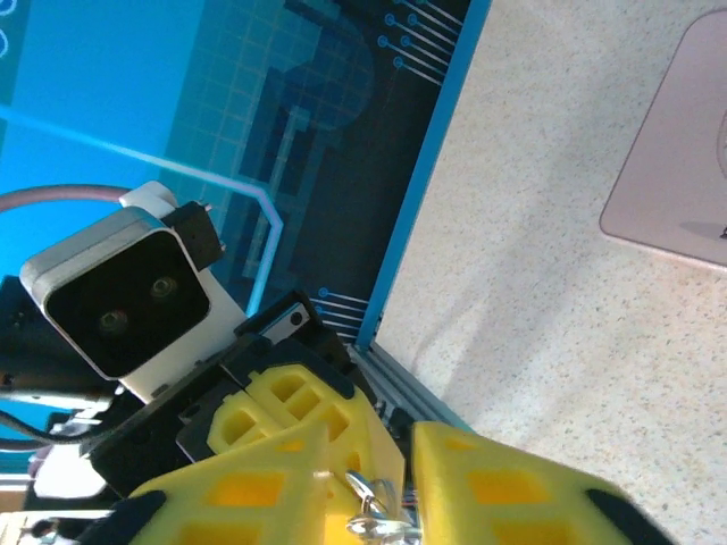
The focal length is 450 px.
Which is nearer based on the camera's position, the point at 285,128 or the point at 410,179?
the point at 285,128

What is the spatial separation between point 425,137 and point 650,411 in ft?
1.942

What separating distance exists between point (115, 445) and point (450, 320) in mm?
524

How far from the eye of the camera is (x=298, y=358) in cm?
16.0

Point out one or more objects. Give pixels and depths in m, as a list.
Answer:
- tin [682,170]: 0.315 m

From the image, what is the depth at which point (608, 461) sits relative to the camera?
0.396 metres

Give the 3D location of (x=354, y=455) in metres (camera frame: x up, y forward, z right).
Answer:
(-0.052, 0.128, -0.003)

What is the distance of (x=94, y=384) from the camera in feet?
0.678

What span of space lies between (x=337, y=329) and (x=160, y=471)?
27.75 inches

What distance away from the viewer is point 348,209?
807 millimetres

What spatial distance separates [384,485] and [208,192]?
2.178ft

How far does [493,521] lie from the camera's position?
0.185 ft

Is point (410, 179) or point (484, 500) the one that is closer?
point (484, 500)

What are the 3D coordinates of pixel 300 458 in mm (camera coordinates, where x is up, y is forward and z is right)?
(-31, 75, -11)

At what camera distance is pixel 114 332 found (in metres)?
0.139

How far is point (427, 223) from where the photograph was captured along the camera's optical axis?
2.418ft

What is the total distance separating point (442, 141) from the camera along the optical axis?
0.765 meters

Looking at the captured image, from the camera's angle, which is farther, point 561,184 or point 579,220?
point 561,184
